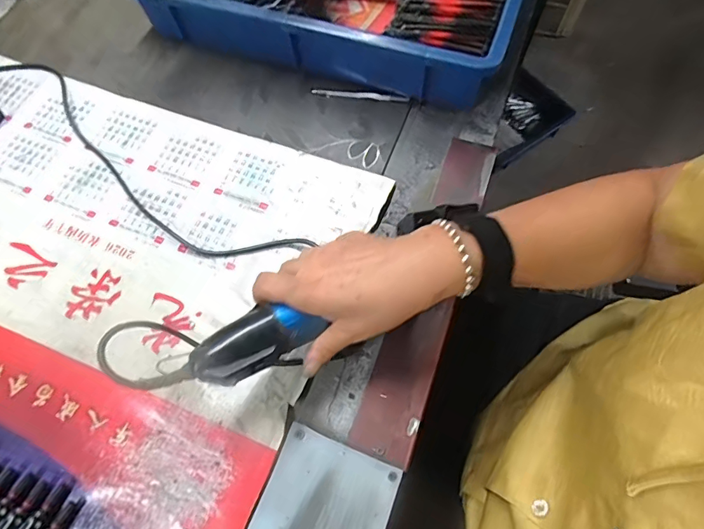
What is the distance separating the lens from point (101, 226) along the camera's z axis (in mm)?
460

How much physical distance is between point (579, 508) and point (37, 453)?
409 millimetres

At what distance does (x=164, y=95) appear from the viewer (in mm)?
522

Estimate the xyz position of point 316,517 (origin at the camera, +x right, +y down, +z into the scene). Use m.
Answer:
(-0.027, 0.189, 0.338)

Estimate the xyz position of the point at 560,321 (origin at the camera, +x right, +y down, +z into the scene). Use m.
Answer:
(0.273, 0.074, 0.591)

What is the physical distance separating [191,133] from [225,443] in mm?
332

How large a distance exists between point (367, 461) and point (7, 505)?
277 millimetres

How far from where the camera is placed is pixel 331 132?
1.630 ft

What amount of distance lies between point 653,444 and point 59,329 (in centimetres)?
46.1

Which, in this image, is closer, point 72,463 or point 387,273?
point 387,273

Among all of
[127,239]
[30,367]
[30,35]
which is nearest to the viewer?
[30,367]

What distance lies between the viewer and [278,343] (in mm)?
326

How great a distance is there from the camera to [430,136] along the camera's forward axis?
489 mm

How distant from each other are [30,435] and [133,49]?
44.9cm

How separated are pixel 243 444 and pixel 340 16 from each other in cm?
51.1

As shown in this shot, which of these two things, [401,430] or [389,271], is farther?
[401,430]

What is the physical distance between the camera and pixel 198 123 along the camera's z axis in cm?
50.9

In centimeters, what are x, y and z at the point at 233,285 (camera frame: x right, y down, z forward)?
(-11.1, 2.0, 42.5)

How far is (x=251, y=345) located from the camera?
1.056 feet

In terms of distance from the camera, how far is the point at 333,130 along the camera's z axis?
0.50m

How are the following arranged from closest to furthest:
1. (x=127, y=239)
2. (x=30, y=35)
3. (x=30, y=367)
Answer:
(x=30, y=367) → (x=127, y=239) → (x=30, y=35)

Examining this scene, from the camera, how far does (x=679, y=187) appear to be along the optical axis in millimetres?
295

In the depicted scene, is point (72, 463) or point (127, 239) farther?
point (127, 239)
